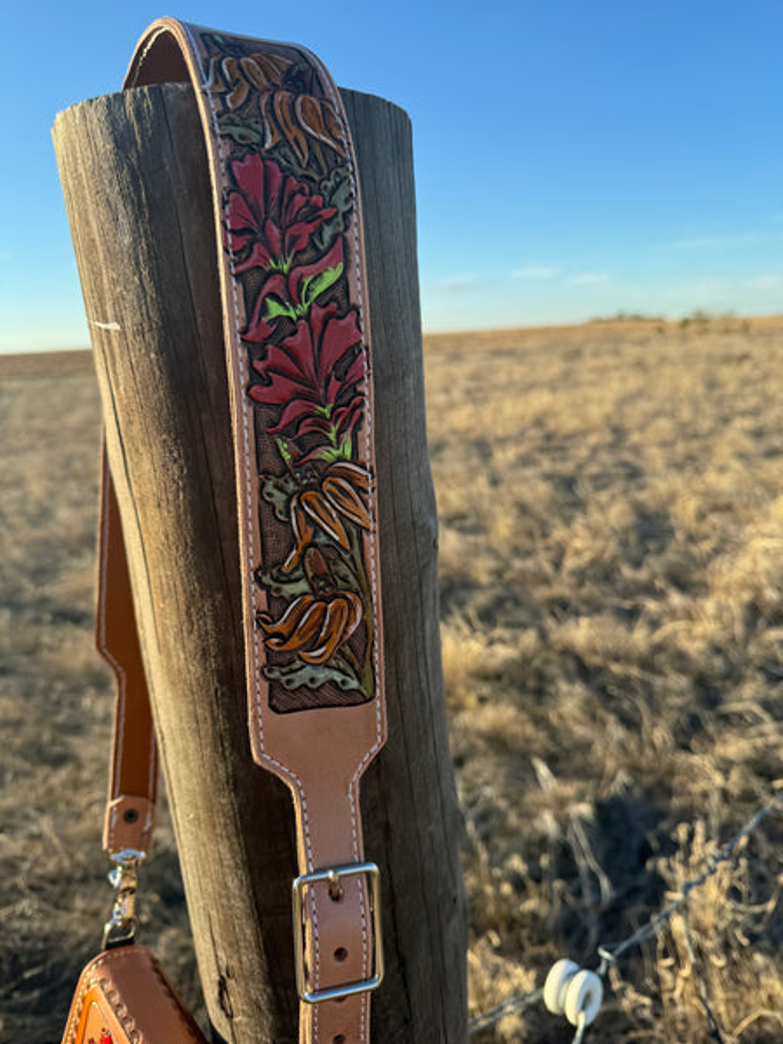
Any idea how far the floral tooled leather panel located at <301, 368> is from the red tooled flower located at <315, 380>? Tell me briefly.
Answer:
About 0.007 m apart.
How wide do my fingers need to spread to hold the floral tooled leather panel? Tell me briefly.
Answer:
About 0.044 m across.
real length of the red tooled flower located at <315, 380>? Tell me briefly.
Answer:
0.058 m.
